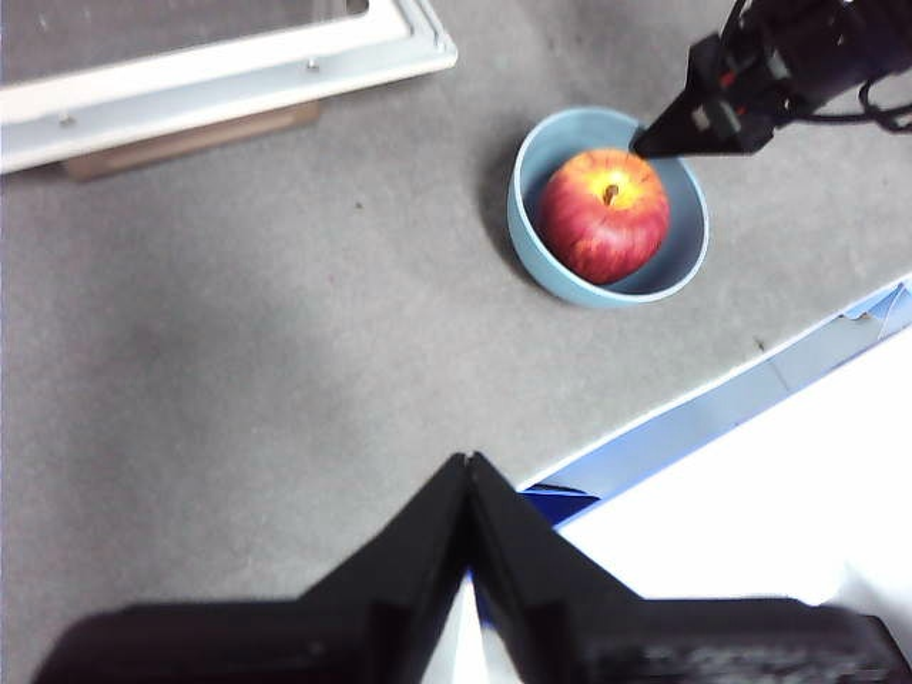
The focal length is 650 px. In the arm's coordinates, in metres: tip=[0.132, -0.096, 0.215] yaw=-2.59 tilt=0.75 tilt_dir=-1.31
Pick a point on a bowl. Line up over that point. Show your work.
Bowl: at (684, 257)
Where the gripper would land: (355, 551)
Error right in the picture ≈ 0.172 m
Error up in the picture ≈ 0.159 m
Picture right, in the arm's axes = (cos(yaw), sin(yaw)) = (cos(-2.59), sin(-2.59)) = (-0.852, -0.524)
Picture up, in the arm's axes = (-sin(yaw), cos(yaw)) = (0.524, -0.852)
Move = error right × picture right + error up × picture up = 0.172 × (-0.852, -0.524) + 0.159 × (0.524, -0.852) = (-0.063, -0.226) m
New position = tip + move = (0.132, -0.096) + (-0.063, -0.226) = (0.069, -0.322) m
Distance to move = √((-0.063)² + (-0.226)²) = 0.235 m
Lined up to begin with (within 0.02 m)? 0.235 ≥ 0.02, so no
